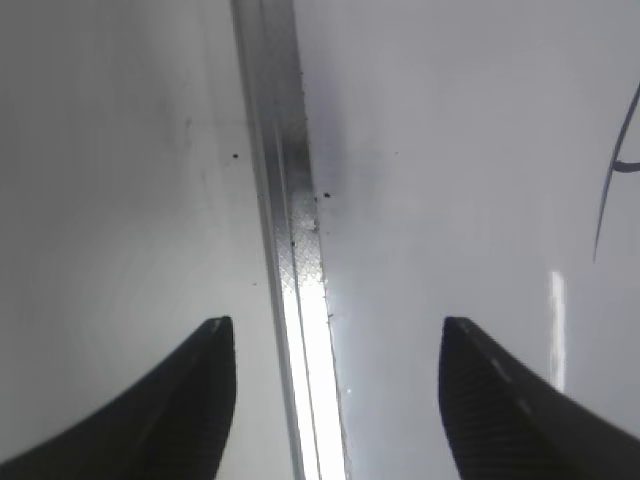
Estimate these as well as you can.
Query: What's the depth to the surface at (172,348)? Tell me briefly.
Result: Maybe 7.0 inches.
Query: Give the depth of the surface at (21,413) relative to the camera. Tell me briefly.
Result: About 6.7 inches.
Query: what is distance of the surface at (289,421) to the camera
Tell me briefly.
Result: About 7.6 inches.
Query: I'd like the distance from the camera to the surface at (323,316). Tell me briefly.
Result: Depth: 7.3 inches.
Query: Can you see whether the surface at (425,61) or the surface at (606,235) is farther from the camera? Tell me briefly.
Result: Farther: the surface at (606,235)
